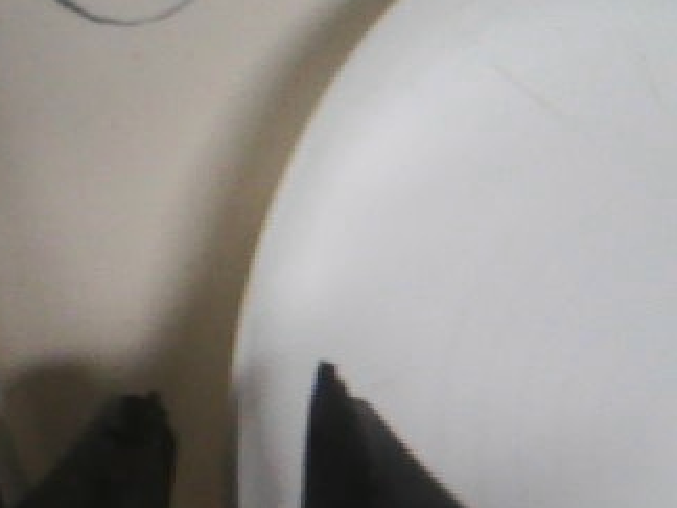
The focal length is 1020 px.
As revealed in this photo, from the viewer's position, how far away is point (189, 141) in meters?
0.144

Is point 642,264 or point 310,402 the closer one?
point 310,402

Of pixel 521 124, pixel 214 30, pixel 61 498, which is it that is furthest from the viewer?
pixel 521 124

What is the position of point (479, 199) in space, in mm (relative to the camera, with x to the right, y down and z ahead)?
(22, -9, 165)

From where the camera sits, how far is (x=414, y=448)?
0.151 metres

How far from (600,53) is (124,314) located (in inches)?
3.72

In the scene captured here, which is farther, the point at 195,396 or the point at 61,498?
the point at 195,396

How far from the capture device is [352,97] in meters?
0.145

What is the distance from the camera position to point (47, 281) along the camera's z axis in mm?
132

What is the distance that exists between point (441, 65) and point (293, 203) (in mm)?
36

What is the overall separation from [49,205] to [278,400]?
0.041 metres

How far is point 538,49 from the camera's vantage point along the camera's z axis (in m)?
0.171

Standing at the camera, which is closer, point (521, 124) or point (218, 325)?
point (218, 325)

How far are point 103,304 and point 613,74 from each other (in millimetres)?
99

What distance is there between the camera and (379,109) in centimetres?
15.2

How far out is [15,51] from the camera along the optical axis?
0.136m

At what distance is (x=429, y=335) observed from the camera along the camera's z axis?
15.7 centimetres

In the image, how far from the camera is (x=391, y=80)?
152 millimetres

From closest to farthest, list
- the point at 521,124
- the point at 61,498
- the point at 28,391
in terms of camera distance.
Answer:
the point at 61,498 < the point at 28,391 < the point at 521,124

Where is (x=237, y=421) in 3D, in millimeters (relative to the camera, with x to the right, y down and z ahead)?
(-13, 22, 134)

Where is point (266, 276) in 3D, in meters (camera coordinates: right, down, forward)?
(-0.010, 0.003, 0.140)

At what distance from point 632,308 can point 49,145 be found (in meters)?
0.099
